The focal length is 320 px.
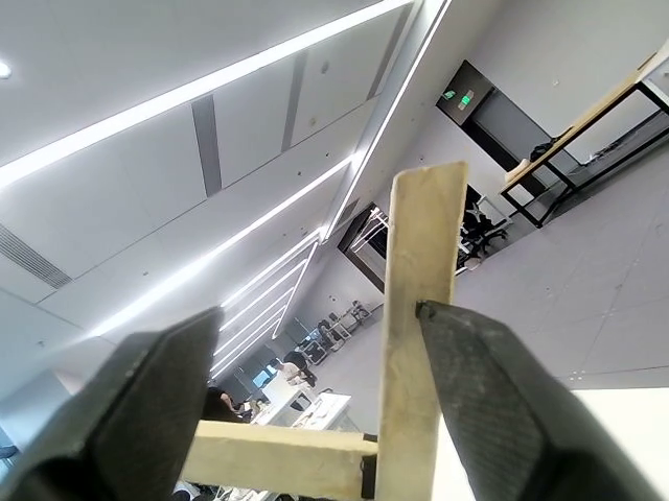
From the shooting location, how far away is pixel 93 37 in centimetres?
129.6

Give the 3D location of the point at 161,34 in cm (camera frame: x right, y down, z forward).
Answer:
(-79.3, -110.3, 146.9)

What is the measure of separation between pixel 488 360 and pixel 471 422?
0.016m

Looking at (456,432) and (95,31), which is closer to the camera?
(456,432)

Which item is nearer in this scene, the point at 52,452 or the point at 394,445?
the point at 52,452

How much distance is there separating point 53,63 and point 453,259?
1.848 m

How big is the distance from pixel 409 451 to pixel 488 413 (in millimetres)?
61

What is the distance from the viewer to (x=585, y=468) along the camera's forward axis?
1.77 inches

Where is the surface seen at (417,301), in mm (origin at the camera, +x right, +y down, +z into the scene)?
(27, 9, 101)

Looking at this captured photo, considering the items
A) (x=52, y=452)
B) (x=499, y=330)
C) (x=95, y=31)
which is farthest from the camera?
(x=95, y=31)

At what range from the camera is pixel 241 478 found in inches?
5.87

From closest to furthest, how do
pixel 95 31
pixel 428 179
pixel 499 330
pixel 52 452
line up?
pixel 52 452 < pixel 499 330 < pixel 428 179 < pixel 95 31

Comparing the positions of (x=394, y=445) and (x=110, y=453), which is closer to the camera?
(x=110, y=453)

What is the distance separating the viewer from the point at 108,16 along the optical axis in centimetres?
127.9

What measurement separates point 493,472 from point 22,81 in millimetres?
1890

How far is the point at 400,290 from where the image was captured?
0.340 ft

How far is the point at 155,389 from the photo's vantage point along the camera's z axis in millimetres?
64

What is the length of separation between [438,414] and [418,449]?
0.015 metres

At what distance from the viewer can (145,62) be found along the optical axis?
4.958 feet

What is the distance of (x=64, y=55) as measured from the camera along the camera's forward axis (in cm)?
127.1

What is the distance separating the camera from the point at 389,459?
11.4 centimetres

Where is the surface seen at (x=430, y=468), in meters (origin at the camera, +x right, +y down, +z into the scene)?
(0.035, 0.070, 0.113)

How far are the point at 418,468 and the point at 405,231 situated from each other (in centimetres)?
8.4
